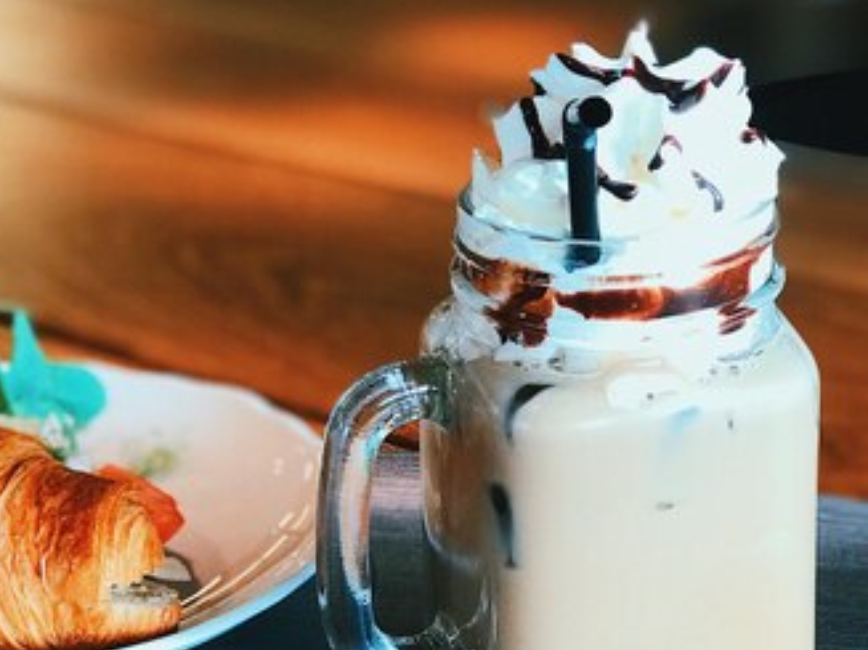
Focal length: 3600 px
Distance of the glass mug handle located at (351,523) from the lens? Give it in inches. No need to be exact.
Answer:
About 33 inches.
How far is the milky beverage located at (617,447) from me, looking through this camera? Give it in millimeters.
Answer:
About 796 millimeters.
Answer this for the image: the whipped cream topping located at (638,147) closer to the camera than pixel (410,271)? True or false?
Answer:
True.
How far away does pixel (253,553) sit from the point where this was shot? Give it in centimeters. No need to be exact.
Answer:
About 93 centimeters.
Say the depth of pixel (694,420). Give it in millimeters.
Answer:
About 798 millimeters.
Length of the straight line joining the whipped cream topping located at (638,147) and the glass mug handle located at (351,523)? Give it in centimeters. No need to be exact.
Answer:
About 11 centimeters.
